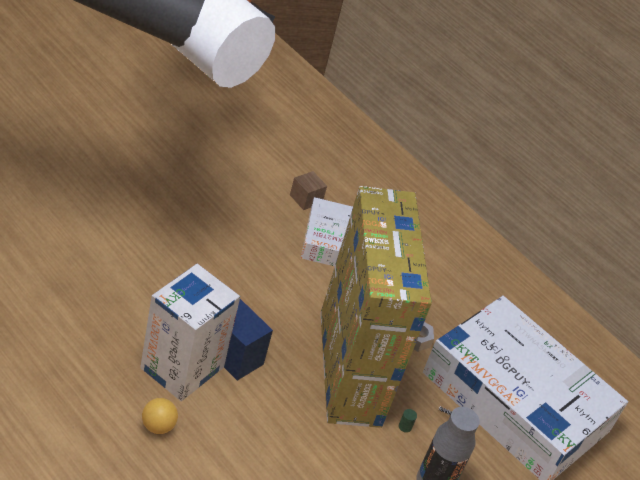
- The bottle at <450, 447> and the ball at <159, 415>: distance? No need to be exact. Write numbers in words.
- One foot.
- I'd like the distance from the camera to the box at <524, 388>. No need to be exact. Write numbers in words.
- Four feet.
- Work out which of the ball at <159, 415> and point <202, 78> is closer to the camera.
- The ball at <159, 415>.
